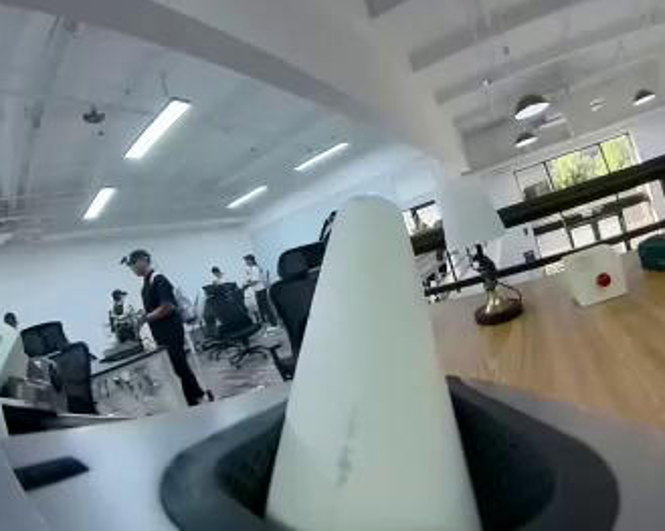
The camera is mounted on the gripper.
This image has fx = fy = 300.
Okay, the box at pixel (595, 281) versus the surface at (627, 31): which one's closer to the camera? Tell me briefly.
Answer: That would be the box at pixel (595, 281).
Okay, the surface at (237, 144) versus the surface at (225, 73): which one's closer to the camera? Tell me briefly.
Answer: That would be the surface at (225, 73).
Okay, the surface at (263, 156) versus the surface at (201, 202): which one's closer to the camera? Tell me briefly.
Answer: That would be the surface at (263, 156).
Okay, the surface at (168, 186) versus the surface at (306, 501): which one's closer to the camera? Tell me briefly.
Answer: That would be the surface at (306, 501).
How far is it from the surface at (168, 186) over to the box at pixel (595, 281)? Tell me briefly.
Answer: Roughly 6.76 m.
